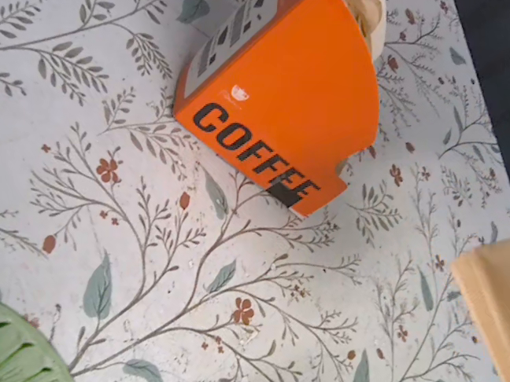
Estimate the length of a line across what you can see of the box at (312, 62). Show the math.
Physical size ~ 8.9 cm
Edges: (245, 0), (378, 123)
Apparent size = sqrt((378 - 245)**2 + (123 - 0)**2) = 181 px
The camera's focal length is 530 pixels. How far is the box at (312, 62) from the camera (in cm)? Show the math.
Distance = focal length * physical size / apparent size = 530 * 8.9 / 181 = 26.1 cm
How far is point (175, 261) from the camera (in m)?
0.287
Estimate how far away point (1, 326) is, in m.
0.151
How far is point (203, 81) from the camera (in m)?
0.285
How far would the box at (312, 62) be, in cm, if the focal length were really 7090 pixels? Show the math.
Distance = focal length * physical size / apparent size = 7090 * 8.9 / 181 = 348.6 cm
